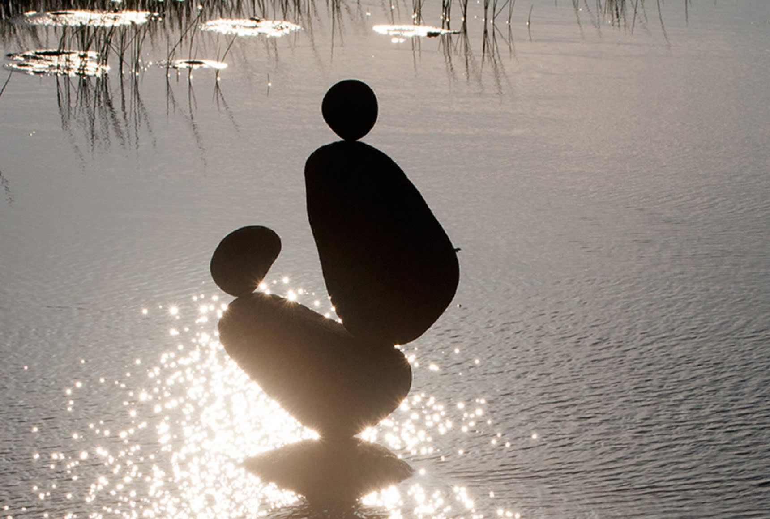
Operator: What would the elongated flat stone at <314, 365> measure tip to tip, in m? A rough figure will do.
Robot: 0.28 m.
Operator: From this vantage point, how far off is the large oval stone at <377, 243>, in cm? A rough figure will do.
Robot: 218 cm.
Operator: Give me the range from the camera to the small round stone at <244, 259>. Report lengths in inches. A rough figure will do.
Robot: 90 in.
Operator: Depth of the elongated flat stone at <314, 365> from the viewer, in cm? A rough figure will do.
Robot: 224 cm.
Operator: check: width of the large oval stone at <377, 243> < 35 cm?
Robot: Yes.
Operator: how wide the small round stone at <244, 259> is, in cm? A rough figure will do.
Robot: 8 cm.
